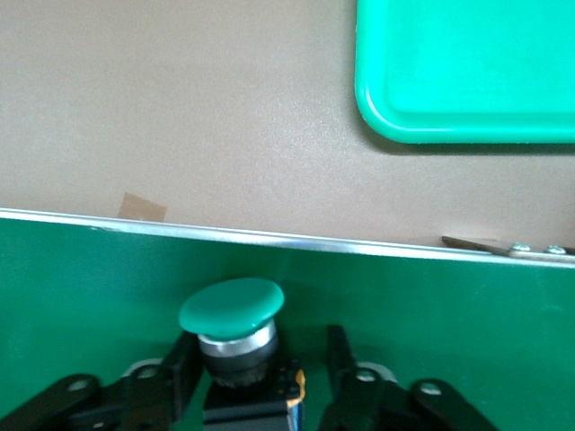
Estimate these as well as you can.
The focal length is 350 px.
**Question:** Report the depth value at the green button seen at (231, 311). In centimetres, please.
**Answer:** 12.3 centimetres

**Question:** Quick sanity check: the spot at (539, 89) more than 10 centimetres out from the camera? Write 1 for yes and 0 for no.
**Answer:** 1

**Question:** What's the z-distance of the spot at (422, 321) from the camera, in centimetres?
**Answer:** 14.3 centimetres

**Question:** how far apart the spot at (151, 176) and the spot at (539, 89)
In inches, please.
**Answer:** 9.5 inches

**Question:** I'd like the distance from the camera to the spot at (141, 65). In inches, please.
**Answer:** 8.6 inches

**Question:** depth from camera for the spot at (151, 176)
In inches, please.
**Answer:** 8.7 inches

